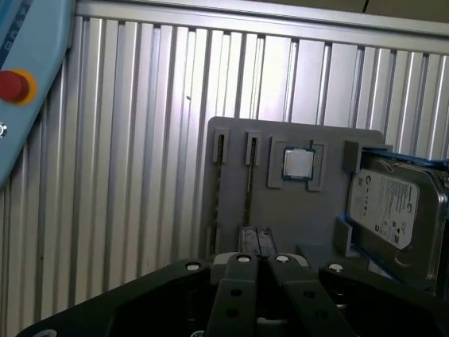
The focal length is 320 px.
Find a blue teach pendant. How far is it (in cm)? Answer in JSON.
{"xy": [3, 75], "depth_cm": 30.2}
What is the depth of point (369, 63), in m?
0.368
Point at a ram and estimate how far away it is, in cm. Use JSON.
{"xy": [248, 185], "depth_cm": 36.2}
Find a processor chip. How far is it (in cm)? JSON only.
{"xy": [296, 163], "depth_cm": 35.5}
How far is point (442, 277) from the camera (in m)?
0.230
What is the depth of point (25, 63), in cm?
32.1
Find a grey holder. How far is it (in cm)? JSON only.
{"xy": [294, 218], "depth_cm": 37.3}
